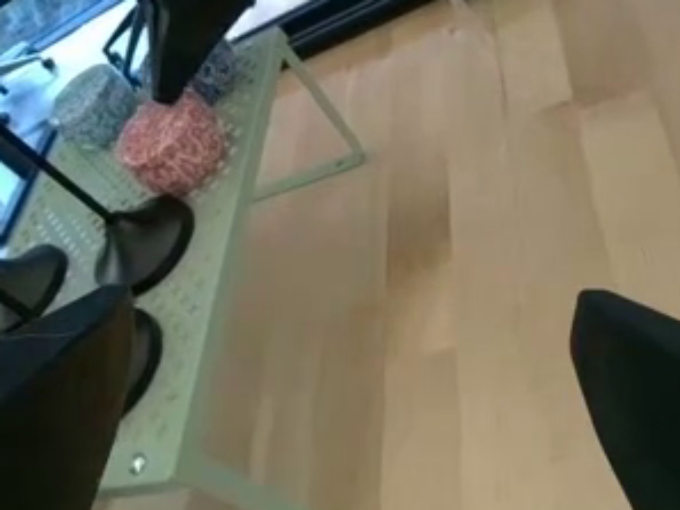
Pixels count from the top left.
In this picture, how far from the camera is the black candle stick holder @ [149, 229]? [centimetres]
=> 42.0 cm
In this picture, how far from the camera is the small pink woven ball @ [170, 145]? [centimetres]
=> 42.2 cm
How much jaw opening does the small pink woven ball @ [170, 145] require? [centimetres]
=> 5.9 cm
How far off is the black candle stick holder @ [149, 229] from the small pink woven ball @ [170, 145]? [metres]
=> 0.049 m
